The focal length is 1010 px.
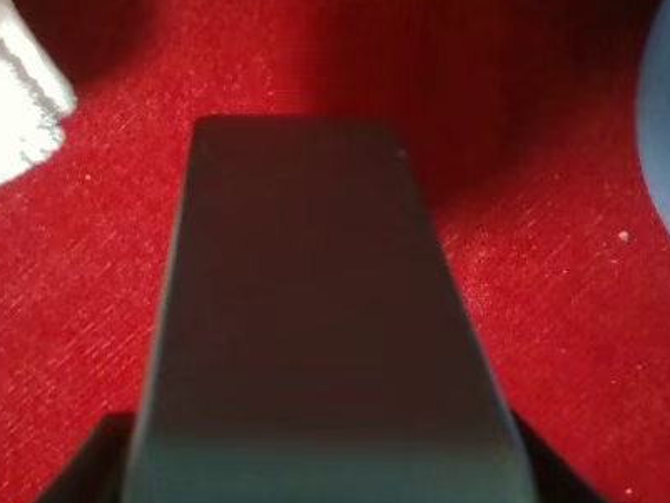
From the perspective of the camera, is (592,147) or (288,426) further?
(592,147)

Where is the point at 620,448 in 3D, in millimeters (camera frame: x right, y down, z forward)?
(76, 53, 281)

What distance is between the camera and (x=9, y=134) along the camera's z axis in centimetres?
17.8

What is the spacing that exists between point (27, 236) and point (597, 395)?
0.494ft

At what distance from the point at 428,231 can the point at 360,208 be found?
11mm

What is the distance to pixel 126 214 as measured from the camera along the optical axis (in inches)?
9.24

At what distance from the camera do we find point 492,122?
0.232m

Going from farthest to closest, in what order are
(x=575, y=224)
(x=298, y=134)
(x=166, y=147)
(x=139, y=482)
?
(x=575, y=224), (x=166, y=147), (x=298, y=134), (x=139, y=482)

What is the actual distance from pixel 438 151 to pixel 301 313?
13.5 centimetres

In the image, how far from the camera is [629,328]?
0.263m

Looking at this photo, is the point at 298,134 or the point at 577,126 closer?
the point at 298,134

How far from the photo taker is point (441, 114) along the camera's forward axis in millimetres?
230

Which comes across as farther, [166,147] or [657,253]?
[657,253]

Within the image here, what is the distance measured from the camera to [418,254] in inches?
4.72

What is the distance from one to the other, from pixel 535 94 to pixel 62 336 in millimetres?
127

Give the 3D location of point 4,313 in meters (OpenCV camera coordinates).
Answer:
(-0.080, 0.015, 0.243)

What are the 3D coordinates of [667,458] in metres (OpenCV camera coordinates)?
(0.089, 0.056, 0.284)

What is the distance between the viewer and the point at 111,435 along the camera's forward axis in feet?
0.320

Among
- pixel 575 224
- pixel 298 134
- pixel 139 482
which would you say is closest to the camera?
pixel 139 482

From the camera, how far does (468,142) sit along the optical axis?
234mm

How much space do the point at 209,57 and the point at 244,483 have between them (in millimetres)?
149

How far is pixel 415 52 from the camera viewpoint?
223 millimetres

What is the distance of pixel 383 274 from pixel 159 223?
13.1 centimetres
